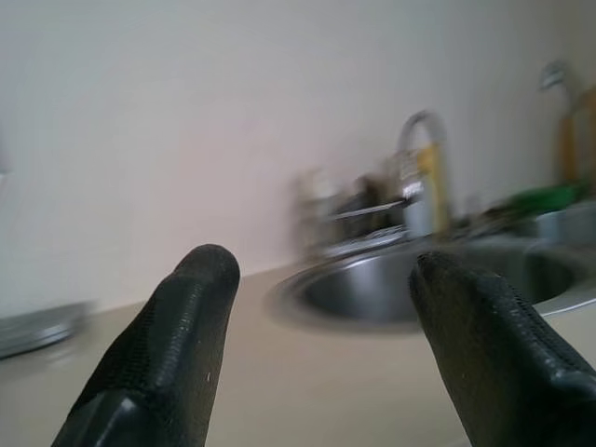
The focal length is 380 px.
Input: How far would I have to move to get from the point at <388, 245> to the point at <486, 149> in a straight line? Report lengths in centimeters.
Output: 38.5 cm
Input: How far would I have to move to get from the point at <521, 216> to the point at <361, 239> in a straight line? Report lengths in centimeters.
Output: 40.7 cm
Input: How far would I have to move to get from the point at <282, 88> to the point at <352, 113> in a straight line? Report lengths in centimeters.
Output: 15.7 cm
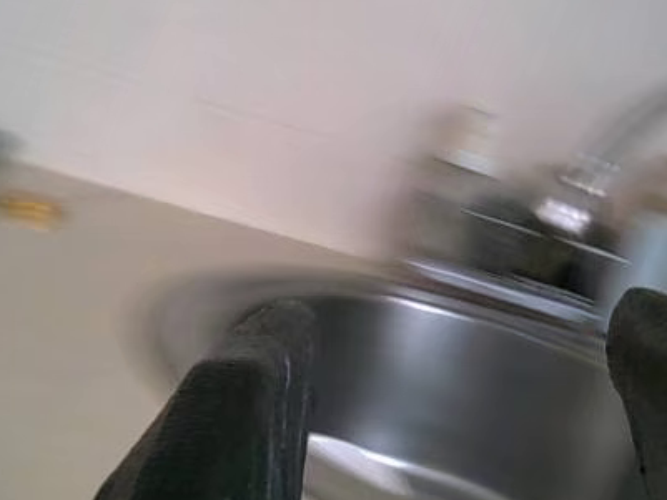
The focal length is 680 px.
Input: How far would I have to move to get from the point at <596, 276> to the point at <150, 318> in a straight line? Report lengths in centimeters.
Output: 42.5 cm
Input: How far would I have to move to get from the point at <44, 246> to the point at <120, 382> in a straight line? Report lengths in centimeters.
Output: 20.5 cm
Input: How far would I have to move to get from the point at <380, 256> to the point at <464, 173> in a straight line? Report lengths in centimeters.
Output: 13.0 cm
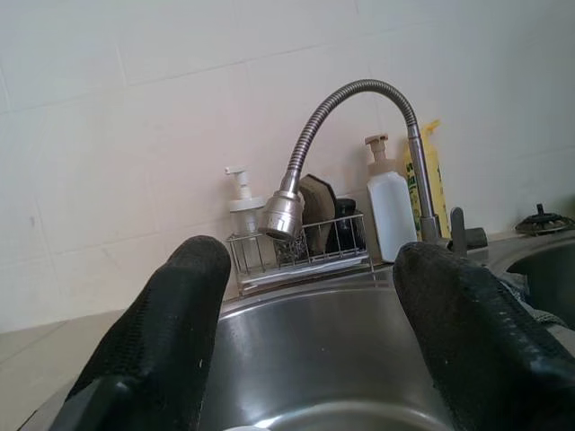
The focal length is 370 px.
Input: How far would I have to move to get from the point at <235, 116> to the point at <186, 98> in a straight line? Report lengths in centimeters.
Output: 8.4 cm
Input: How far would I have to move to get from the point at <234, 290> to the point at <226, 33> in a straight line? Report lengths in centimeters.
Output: 40.5 cm
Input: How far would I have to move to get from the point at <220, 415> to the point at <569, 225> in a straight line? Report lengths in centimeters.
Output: 56.1 cm
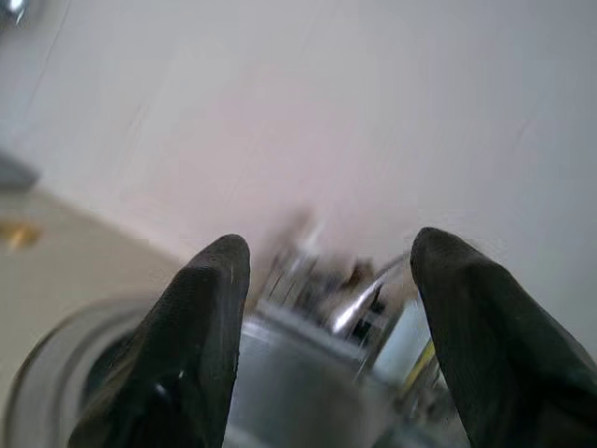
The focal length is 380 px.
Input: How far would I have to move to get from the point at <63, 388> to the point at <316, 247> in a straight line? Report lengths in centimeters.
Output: 38.7 cm
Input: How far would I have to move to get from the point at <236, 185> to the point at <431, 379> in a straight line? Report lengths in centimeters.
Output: 42.3 cm
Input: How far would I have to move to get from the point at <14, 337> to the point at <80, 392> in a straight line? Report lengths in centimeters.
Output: 7.5 cm
